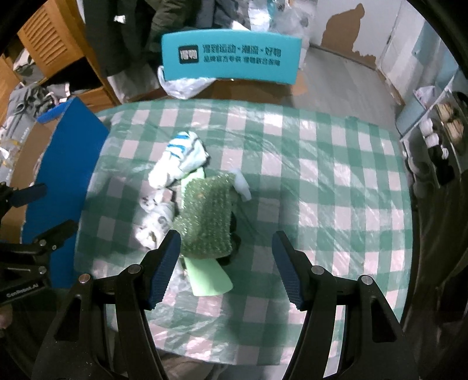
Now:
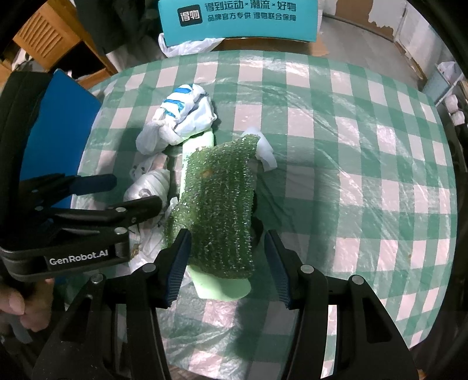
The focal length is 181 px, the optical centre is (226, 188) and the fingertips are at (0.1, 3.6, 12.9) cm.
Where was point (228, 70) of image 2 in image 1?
[219, 118]
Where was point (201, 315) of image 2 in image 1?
[195, 308]
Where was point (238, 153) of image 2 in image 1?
[222, 185]
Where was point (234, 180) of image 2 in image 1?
[218, 204]
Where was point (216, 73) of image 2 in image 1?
[209, 120]
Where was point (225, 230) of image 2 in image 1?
[212, 242]
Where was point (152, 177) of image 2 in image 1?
[166, 208]
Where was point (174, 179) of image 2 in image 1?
[176, 206]
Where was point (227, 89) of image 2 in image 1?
[217, 135]
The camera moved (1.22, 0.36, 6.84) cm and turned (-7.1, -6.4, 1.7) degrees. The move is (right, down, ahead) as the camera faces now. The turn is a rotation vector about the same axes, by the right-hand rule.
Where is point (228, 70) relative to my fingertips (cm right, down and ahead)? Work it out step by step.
In image 1: (219, 118)
Lens distortion: too large to triangulate
Depth by eye ≈ 19.9 cm
Right of the camera ≈ 0.3 cm
Down from the camera ≈ -15.5 cm
Offset = (right, down, depth) - fingertips = (0.3, -15.5, 19.9) - (0.1, 3.6, 12.9) = (0.2, -19.1, 7.0) cm
Is that point where the fingertips would close? no
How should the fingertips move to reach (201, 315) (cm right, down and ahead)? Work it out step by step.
In image 1: (195, 308)
Lens distortion: large, but it has little effect on this depth
Without the rotation = (195, 308) rotated by (7.1, 6.4, -1.7) degrees = (220, 277)
Shift in y = 277 - 315 = -38 px
Pixels from centre = 277 - 188 = 89 px
Depth = (focal length × move down - pixels from centre × move ahead) / shift = (181 × 0.36 - 89 × 6.84) / (-38) = (65.16 - 608.76) / (-38) = -543.6 / (-38) = 14.3 cm
Right of the camera ≈ -2.4 cm
Down from the camera ≈ 12.3 cm
Offset = (right, down, depth) - fingertips = (-2.4, 12.3, 14.3) - (0.1, 3.6, 12.9) = (-2.5, 8.7, 1.4) cm
Is that point where the fingertips would close? no
